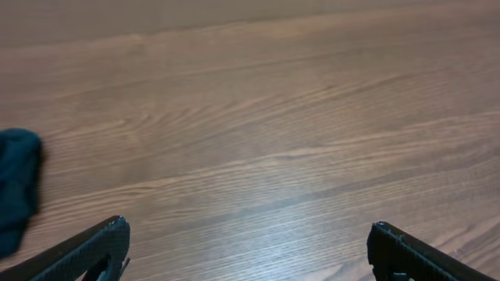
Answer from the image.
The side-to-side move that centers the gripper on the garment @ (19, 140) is 11.6 inches to the left.
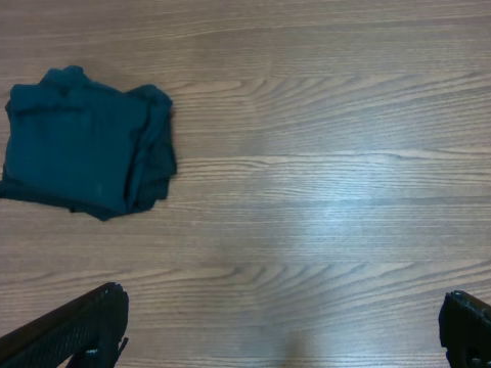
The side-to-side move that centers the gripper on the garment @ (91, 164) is 9.9 inches to the left.
